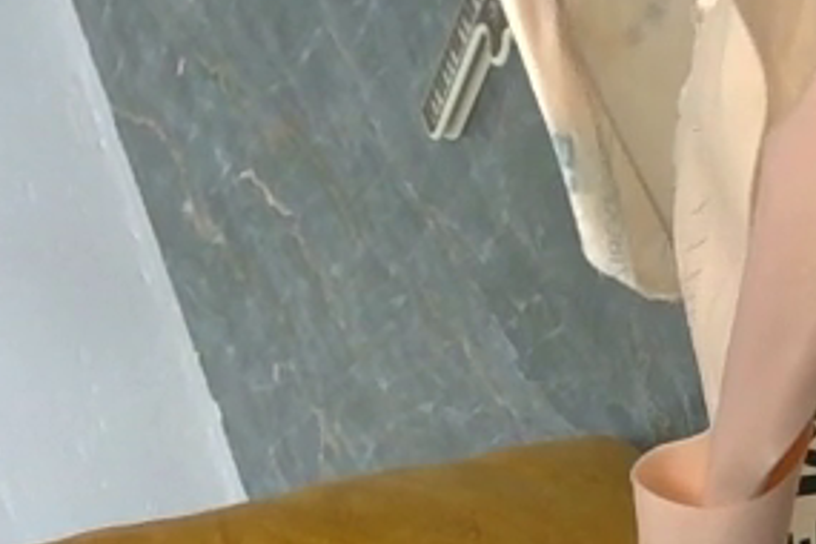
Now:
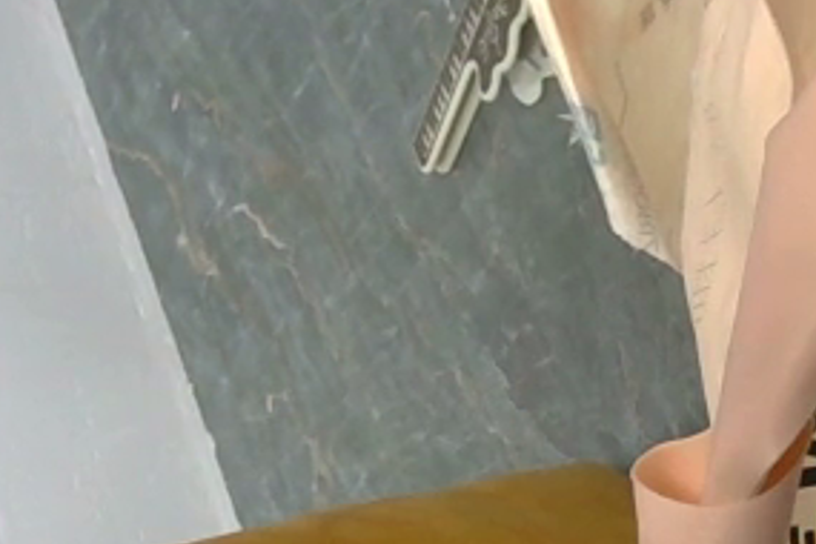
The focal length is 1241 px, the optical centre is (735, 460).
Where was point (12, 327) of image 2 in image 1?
[17, 294]
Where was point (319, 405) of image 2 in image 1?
[326, 375]
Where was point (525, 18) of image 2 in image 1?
out of view
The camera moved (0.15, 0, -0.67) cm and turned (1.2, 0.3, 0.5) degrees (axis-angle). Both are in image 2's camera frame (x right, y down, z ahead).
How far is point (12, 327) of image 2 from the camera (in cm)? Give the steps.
In image 1: (17, 294)
Lens distortion: small
Corrected for the turn = (17, 294) rotated by (-1.2, -0.3, -0.5) degrees = (9, 326)
Disparity in x = 9 − 12 = -3 px, too small to triangulate
Depth by eye ≈ 61.8 cm
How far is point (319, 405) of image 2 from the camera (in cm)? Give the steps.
In image 1: (326, 375)
Lens distortion: small
Corrected for the turn = (326, 375) rotated by (-1.2, -0.3, -0.5) degrees = (319, 405)
Disparity in x = 319 − 319 = 0 px, too small to triangulate
Depth by eye ≈ 59.1 cm
